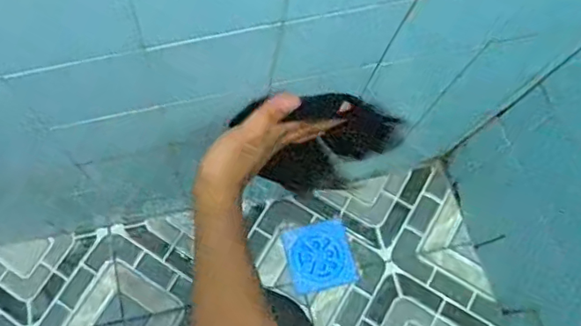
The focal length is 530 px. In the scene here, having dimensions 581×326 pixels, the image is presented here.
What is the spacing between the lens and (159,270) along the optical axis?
2.814 feet

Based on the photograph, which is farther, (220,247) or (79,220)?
(79,220)

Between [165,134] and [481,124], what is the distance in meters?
0.493

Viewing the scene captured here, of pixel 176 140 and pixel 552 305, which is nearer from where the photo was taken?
pixel 552 305

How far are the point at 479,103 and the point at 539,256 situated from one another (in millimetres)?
253

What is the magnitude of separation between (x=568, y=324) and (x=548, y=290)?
0.161 feet

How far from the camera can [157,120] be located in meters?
0.891

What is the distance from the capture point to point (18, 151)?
0.842 m

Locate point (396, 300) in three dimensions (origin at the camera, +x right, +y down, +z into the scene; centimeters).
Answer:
(16.5, 22.0, 89.2)

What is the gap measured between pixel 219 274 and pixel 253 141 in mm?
132

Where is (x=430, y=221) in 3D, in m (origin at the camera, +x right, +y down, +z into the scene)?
(0.228, 0.098, 0.937)

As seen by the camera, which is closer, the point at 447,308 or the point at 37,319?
the point at 37,319

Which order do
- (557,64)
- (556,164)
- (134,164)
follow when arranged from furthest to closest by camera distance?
1. (134,164)
2. (556,164)
3. (557,64)

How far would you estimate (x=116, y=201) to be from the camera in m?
0.880

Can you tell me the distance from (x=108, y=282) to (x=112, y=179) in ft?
0.568

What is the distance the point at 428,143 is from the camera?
36.28 inches

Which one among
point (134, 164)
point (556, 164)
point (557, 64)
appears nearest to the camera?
point (557, 64)

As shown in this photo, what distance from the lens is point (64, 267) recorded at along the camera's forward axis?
84.2 centimetres

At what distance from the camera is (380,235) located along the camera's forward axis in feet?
3.037

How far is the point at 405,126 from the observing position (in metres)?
0.711

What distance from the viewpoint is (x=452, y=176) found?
94.4 centimetres

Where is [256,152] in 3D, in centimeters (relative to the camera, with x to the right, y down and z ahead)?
(-3.5, -1.1, 52.7)

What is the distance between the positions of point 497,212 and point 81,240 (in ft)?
2.212
